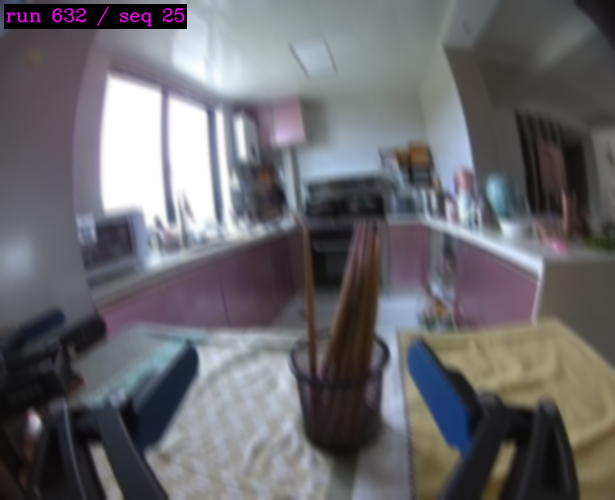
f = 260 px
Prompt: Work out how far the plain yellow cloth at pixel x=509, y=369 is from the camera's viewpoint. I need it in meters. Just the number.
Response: 0.24

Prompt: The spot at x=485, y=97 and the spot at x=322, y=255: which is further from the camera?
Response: spot at x=322, y=255

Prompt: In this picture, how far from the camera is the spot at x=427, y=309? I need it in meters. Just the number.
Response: 1.53

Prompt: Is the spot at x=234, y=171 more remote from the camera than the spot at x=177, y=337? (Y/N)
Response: Y.

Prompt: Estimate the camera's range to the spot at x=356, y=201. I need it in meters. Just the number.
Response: 2.58

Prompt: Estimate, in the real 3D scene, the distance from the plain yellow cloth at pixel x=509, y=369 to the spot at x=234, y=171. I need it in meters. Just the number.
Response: 2.66

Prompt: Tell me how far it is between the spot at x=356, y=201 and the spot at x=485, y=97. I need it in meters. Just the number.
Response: 1.66

